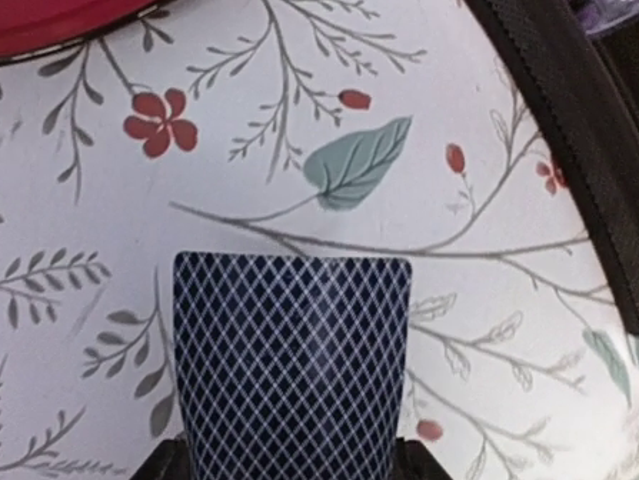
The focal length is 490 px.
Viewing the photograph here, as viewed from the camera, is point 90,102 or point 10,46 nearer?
point 10,46

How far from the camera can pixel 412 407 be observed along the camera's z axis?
0.387 ft

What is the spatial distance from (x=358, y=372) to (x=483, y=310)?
0.05 metres

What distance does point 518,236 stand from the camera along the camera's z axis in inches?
4.99

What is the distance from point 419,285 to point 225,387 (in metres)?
0.06

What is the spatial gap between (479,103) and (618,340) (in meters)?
0.09

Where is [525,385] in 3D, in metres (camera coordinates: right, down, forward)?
(0.058, 0.041, 0.124)

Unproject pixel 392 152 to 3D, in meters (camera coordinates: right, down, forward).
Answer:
(0.019, -0.022, 0.122)

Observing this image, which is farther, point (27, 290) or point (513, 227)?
point (513, 227)

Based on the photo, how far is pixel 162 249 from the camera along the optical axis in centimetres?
11.0

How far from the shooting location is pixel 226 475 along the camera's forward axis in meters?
0.09

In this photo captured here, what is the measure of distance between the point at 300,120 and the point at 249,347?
5.9cm

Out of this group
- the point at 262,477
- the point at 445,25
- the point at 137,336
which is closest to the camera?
the point at 262,477

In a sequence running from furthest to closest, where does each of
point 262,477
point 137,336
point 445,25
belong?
1. point 445,25
2. point 137,336
3. point 262,477

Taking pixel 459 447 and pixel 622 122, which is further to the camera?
pixel 459 447

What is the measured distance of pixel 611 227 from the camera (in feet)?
0.39

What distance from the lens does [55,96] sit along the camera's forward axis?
10.8cm

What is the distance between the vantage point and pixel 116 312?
0.11 m

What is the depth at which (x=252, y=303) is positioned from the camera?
0.289ft

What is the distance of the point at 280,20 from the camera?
120mm

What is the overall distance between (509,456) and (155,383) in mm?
97

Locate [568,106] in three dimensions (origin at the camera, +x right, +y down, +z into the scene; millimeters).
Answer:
(65, -34, 113)

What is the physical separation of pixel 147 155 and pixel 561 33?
0.345 ft
